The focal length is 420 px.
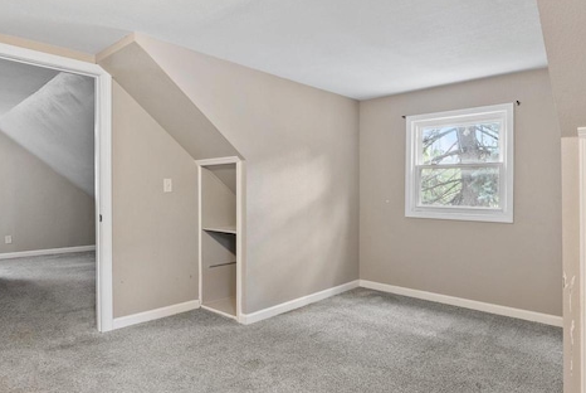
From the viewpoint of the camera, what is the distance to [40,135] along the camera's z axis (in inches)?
250

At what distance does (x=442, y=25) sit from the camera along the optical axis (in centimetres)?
262

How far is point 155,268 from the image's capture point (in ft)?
11.7

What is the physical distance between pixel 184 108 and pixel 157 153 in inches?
21.9

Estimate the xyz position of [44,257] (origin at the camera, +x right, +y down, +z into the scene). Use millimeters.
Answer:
(-4112, 1011, 6856)

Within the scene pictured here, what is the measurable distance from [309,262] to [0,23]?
305 centimetres

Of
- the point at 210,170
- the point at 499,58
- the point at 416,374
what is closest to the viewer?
the point at 416,374

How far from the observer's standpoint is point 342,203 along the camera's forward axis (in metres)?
4.54

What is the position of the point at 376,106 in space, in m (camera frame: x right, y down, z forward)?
(0.92, -0.99, 4.59)

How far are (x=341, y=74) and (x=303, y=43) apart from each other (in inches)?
32.6

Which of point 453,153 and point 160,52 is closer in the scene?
point 160,52

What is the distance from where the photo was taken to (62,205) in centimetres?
748

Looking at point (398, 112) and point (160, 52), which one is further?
point (398, 112)

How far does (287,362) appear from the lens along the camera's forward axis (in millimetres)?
2700

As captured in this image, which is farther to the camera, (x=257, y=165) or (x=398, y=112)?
(x=398, y=112)

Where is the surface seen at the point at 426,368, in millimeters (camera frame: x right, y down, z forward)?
(840, 1077, 2600)

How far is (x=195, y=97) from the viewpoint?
3150 millimetres

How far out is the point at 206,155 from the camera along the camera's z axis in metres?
3.70

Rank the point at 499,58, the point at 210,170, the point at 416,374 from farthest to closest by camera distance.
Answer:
the point at 210,170 > the point at 499,58 > the point at 416,374

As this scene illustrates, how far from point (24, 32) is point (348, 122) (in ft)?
9.97

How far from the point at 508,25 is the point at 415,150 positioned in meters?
1.79

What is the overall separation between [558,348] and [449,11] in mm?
2389

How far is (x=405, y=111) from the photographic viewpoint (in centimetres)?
434
